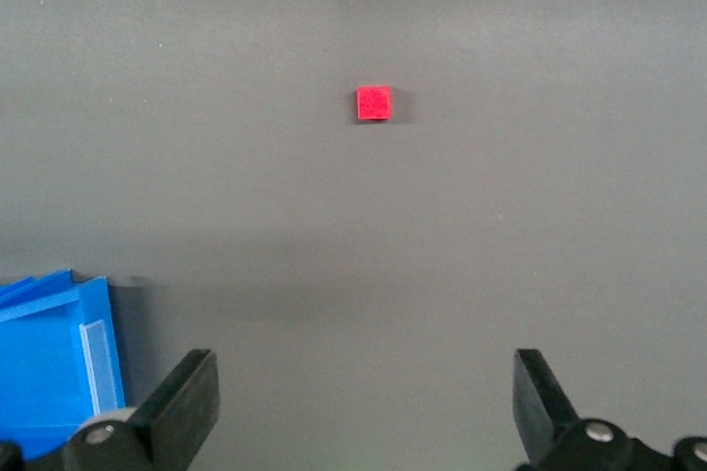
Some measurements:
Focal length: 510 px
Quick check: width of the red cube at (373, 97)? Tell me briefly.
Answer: About 1.5 inches across.
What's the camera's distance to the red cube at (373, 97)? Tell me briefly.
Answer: Maybe 22.8 inches.
